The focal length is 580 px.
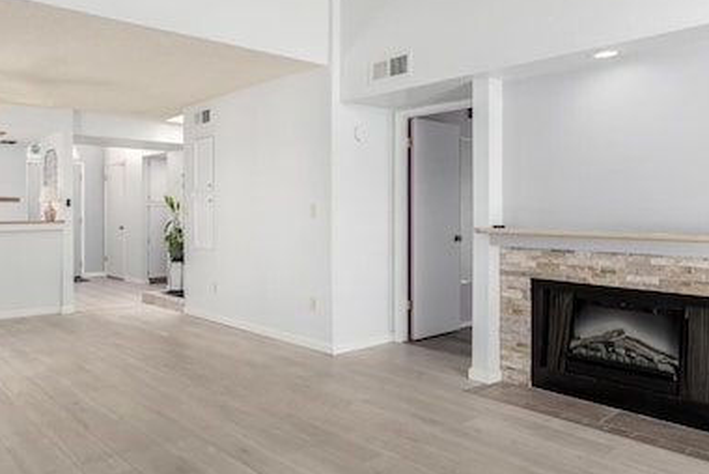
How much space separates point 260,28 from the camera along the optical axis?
452cm

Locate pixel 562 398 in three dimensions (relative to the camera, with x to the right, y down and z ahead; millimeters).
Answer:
(1345, 1060, 4173)

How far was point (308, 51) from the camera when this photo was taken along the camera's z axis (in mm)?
4968

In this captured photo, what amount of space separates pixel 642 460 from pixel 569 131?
2.09 meters

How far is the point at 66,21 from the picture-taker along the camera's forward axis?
3593 millimetres

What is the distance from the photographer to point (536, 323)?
435cm

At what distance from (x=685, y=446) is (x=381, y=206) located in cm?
294

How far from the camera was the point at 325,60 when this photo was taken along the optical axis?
5.08 meters

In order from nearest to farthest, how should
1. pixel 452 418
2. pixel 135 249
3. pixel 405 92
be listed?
pixel 452 418 → pixel 405 92 → pixel 135 249

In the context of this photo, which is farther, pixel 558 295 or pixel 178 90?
pixel 178 90

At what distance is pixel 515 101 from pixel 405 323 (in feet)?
7.59

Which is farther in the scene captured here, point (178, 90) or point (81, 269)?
point (81, 269)

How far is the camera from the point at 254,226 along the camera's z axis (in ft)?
19.2

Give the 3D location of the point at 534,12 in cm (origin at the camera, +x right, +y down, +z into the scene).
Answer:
(113, -145, 387)

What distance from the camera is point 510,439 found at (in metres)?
3.37

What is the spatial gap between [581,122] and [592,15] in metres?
0.76

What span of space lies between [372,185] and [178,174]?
4.67 meters

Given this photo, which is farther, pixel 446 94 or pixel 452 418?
pixel 446 94

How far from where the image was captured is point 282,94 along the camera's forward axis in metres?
5.49

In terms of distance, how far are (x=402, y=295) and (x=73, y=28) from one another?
3.66m

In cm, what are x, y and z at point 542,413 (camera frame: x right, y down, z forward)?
(112, 107, 384)

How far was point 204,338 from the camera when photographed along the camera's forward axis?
5.46 m

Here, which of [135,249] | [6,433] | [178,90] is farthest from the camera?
[135,249]
